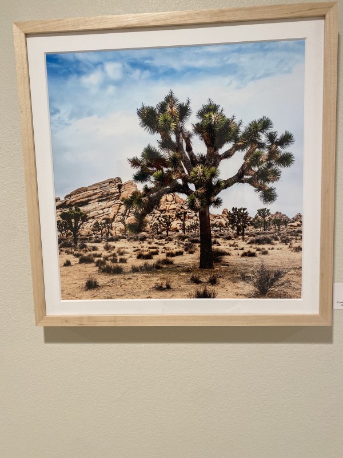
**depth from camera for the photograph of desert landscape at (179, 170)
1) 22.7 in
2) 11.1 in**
1) 22.7 in

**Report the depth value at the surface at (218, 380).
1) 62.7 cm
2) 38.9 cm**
1) 62.7 cm

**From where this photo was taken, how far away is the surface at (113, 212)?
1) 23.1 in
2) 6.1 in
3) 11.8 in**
1) 23.1 in

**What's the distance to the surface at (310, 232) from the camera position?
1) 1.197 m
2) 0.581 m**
2) 0.581 m

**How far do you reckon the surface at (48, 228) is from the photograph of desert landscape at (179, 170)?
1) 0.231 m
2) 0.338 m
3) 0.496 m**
1) 0.231 m

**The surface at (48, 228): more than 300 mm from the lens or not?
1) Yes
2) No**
1) Yes

